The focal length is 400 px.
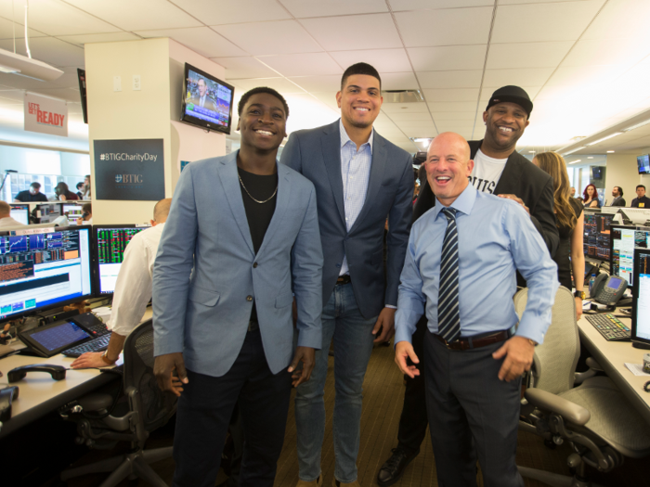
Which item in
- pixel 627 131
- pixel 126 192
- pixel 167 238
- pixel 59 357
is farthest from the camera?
pixel 627 131

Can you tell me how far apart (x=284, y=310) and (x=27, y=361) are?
48.8 inches

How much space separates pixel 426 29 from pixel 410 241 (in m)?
2.92

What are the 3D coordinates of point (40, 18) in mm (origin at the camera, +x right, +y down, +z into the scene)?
(-2559, -2029, 3588)

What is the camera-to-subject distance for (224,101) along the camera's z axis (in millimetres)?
4805

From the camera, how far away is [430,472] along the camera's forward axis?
2.18 metres

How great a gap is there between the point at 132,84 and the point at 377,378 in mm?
3718

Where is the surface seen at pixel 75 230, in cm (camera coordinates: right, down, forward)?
(-134, -7, 214)

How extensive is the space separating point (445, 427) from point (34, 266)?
2000 mm

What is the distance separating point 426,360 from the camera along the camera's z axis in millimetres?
1646

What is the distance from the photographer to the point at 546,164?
8.99 ft

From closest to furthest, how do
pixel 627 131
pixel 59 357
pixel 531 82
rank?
1. pixel 59 357
2. pixel 531 82
3. pixel 627 131

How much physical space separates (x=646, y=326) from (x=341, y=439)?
1.60 m

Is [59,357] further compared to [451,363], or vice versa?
[59,357]

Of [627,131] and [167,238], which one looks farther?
[627,131]

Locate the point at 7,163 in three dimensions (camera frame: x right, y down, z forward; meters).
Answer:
(-10.89, -2.74, 13.71)

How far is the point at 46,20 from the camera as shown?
12.0ft

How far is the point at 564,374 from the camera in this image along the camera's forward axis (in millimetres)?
2049

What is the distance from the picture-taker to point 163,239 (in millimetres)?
1327

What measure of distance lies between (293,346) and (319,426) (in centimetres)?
46

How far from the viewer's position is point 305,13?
3.44m

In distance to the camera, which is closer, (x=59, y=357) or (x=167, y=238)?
(x=167, y=238)

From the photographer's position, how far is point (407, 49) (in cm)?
429
